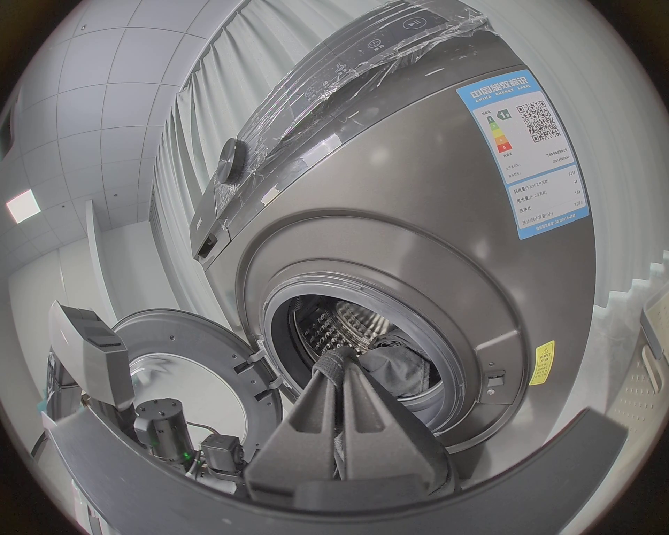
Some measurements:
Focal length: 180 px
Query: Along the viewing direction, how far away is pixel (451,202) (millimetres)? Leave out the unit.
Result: 106
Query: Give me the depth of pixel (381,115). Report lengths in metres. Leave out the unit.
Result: 0.105
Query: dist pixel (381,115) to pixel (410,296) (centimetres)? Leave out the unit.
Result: 14.9
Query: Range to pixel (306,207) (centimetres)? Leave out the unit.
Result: 16.6
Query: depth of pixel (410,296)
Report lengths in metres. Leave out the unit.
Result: 0.153
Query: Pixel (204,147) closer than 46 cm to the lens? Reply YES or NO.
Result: NO.
